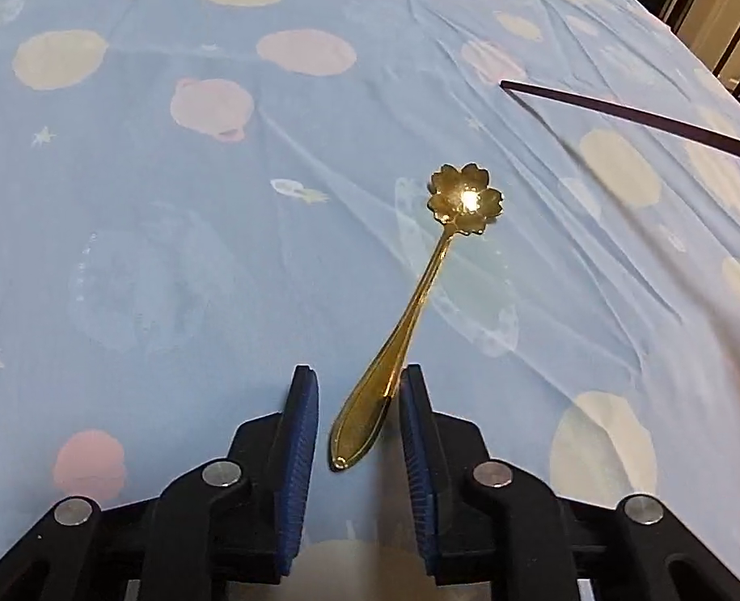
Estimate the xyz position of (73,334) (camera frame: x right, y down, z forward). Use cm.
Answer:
(-8.2, 1.1, 12.1)

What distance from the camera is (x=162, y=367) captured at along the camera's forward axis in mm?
123

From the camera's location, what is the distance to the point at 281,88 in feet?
0.649

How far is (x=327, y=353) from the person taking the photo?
0.451 ft

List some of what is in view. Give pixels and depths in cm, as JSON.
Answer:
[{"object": "gold spoon", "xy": [420, 291], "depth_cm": 15.6}]

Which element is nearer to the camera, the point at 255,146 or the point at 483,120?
the point at 255,146

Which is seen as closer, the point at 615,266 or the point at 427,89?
the point at 615,266

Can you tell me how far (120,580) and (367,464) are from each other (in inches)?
2.73

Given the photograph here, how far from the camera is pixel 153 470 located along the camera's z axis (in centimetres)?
10.9

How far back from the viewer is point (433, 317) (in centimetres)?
15.2

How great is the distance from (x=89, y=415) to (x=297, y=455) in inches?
2.39

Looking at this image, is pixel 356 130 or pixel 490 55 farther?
pixel 490 55

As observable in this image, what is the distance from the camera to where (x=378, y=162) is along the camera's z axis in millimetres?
185

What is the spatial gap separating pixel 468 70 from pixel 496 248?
0.407 ft

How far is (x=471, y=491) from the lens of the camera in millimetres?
78

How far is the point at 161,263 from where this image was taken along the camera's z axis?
140 millimetres

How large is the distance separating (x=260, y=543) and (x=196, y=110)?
16.5 centimetres

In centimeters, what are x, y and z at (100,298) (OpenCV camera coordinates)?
(-7.7, 0.1, 12.9)
